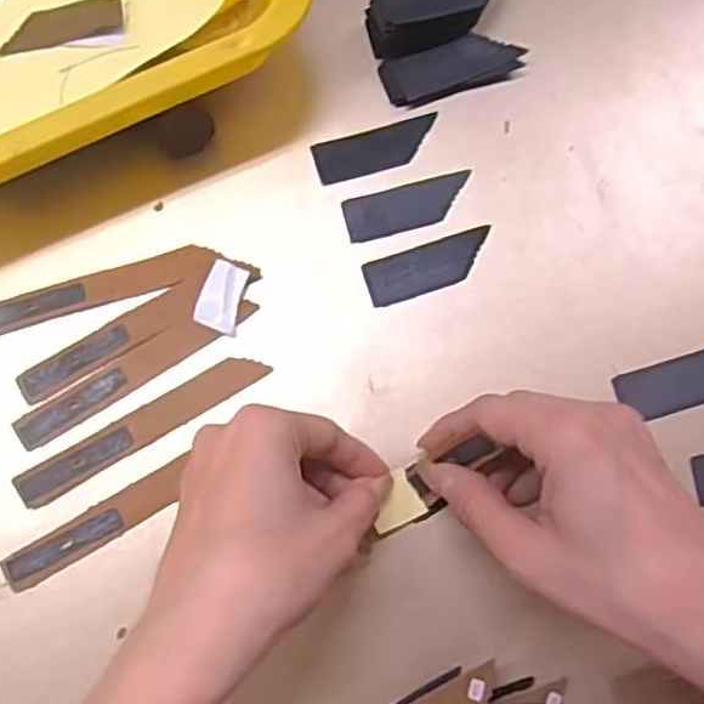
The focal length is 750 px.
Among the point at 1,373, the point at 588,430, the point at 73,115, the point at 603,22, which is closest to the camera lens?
the point at 588,430

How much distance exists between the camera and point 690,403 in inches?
13.96

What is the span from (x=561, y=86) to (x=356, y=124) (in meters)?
0.108

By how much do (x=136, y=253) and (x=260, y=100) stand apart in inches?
4.10

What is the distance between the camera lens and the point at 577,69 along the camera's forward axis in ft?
1.278

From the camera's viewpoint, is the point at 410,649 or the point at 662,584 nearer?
the point at 662,584

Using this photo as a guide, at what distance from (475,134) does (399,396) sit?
14.1 cm

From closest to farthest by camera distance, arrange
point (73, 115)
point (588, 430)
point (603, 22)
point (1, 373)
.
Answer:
1. point (588, 430)
2. point (73, 115)
3. point (1, 373)
4. point (603, 22)

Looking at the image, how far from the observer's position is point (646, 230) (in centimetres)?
37.1

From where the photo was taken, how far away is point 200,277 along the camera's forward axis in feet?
1.170

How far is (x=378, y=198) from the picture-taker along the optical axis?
372 mm

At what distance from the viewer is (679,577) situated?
9.94 inches

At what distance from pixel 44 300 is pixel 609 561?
27.3 cm

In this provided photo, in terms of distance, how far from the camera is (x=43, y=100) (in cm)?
34.8

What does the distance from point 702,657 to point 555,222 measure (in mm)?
204

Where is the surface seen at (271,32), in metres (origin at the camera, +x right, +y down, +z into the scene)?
(-0.035, -0.139, 0.319)

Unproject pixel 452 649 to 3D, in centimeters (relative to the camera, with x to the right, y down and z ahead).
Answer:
(4.3, 13.0, 33.2)

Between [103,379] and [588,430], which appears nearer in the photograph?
[588,430]

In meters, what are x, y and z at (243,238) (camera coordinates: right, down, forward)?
(-0.054, -0.056, 0.367)

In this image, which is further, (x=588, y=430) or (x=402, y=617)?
(x=402, y=617)

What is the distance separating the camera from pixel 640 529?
25.8 centimetres

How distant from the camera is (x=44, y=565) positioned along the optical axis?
330mm
